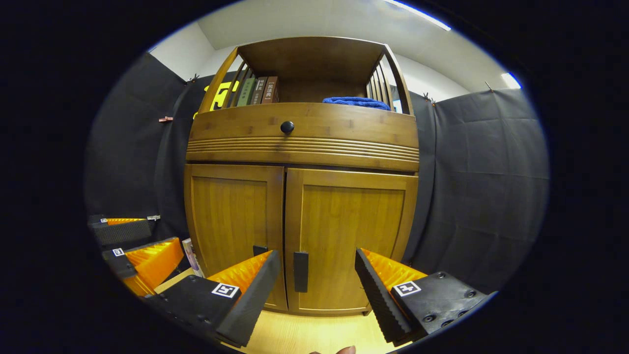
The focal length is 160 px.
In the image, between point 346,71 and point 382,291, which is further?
point 346,71

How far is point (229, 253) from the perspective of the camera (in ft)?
0.974

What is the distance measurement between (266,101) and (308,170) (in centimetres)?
42.6

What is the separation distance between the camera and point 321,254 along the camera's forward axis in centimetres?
29.5

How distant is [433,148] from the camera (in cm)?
92.4

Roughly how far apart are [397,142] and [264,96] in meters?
0.512

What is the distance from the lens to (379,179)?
285 mm

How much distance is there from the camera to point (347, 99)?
383 mm

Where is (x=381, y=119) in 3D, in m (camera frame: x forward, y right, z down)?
(0.291, 0.140, -0.149)

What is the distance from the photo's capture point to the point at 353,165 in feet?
0.947

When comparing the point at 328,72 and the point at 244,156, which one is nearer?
the point at 244,156

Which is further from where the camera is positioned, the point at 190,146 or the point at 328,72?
the point at 328,72

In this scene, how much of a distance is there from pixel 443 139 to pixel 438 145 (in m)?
0.075

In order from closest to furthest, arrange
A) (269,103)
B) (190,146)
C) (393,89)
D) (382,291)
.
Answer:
(382,291), (190,146), (269,103), (393,89)

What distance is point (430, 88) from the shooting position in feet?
3.022

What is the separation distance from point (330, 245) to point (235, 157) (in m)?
0.279

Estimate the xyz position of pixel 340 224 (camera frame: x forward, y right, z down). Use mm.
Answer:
(292, 47, 97)

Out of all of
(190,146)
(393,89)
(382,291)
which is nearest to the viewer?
(382,291)

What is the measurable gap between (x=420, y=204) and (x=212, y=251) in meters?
1.202

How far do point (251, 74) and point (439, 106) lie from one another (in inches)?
53.68

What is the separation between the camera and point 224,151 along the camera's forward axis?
0.285 metres

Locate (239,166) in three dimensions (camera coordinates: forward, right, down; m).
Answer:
(0.287, -0.153, -0.032)

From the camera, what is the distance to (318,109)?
0.958 ft
